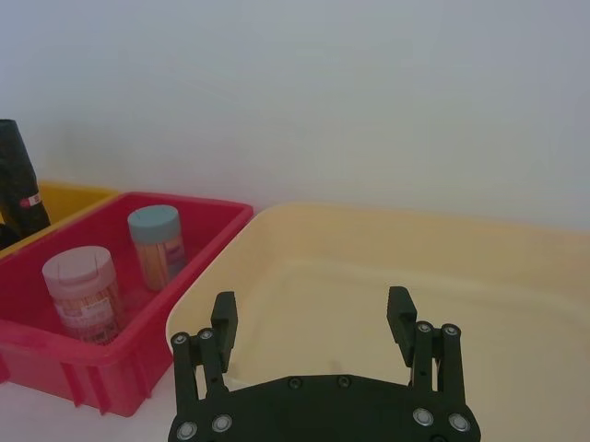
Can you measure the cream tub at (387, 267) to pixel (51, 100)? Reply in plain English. About 46.0 cm.
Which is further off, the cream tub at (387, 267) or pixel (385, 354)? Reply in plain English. That's the cream tub at (387, 267).
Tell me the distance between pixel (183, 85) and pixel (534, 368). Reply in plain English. It comes to 43.1 cm.
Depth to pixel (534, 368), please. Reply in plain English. Close to 28.2 cm.
